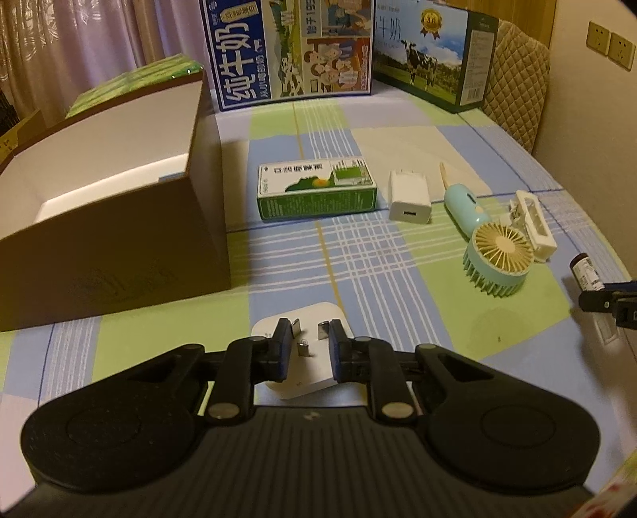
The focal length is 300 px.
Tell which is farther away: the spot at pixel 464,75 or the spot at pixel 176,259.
the spot at pixel 464,75

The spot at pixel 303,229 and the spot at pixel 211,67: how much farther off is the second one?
about 12.2 cm

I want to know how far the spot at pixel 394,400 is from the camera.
about 6.3 cm

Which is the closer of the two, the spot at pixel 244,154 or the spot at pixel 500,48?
the spot at pixel 244,154

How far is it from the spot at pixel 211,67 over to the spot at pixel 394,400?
about 52.0 cm

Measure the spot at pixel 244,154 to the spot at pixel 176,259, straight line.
about 22.3 cm

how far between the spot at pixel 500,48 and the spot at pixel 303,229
about 72.8 cm

